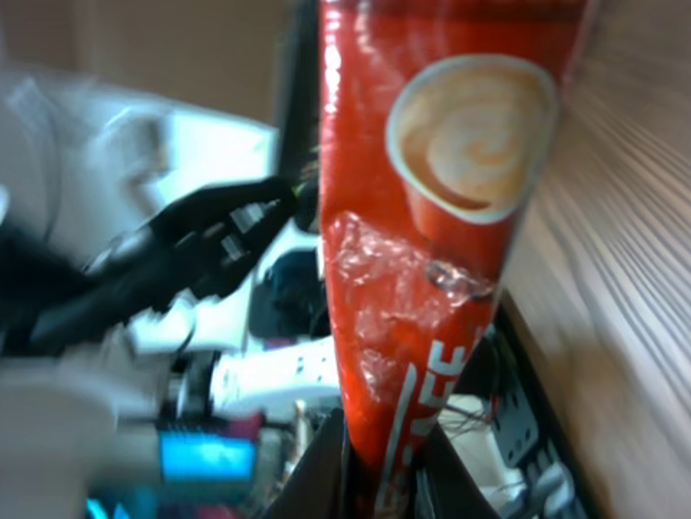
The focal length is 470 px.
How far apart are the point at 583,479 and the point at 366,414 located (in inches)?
15.04

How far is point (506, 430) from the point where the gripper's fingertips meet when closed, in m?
0.393

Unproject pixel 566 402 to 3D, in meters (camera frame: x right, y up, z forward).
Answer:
(0.196, -0.127, 0.397)

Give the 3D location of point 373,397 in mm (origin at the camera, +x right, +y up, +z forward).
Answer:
(4, -20, 67)

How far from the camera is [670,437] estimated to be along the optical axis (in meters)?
0.294

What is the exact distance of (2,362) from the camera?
330mm

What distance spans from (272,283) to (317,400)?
1960 mm

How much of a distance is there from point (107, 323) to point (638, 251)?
389 millimetres

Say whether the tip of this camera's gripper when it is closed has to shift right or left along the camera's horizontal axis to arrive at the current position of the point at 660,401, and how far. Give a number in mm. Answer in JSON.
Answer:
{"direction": "right", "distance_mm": 211}

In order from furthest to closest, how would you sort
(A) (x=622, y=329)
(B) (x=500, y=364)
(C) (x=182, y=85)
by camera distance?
(C) (x=182, y=85) → (B) (x=500, y=364) → (A) (x=622, y=329)

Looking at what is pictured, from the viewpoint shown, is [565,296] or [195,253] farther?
[565,296]

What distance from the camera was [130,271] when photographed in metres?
0.316

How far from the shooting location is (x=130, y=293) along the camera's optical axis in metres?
0.318

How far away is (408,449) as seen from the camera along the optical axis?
0.231ft

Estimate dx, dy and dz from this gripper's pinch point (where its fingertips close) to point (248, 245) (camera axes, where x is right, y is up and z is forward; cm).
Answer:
(-6.8, 4.3, 20.7)

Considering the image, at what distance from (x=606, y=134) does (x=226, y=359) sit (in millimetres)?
446

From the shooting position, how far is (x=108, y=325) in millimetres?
328

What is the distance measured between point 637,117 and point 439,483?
398 millimetres

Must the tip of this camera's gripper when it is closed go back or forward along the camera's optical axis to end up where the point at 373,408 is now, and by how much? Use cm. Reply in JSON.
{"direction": "back", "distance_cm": 2.7}

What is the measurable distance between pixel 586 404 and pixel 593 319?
71 millimetres

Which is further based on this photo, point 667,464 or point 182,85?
point 182,85

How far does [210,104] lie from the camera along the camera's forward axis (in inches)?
33.97

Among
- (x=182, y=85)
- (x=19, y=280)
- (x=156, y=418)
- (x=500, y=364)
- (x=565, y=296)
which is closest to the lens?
(x=19, y=280)

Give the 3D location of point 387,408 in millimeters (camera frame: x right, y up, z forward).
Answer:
(6, -21, 67)

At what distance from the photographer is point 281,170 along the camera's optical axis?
0.461 m

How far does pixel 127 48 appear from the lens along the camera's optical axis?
80.5cm

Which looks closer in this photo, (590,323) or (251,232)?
(251,232)
